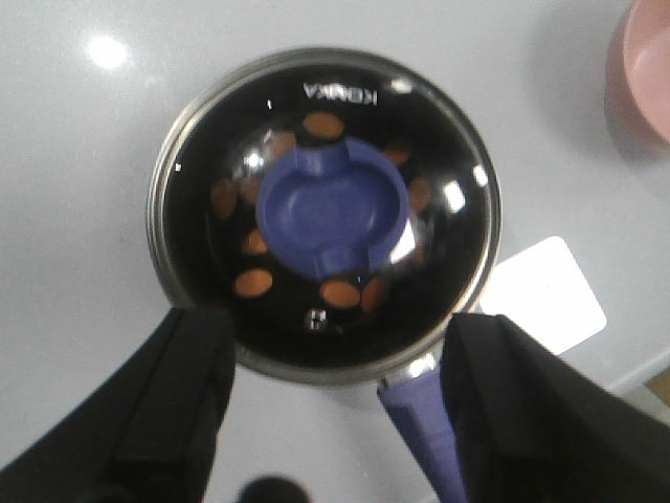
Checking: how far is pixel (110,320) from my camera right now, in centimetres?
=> 33.2 cm
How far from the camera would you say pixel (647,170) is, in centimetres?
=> 35.2 cm
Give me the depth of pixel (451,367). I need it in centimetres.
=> 10.6 cm
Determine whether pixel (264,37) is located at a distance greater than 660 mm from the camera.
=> no
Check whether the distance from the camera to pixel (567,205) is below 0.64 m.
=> yes
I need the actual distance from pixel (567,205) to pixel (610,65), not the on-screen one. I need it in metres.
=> 0.092 m
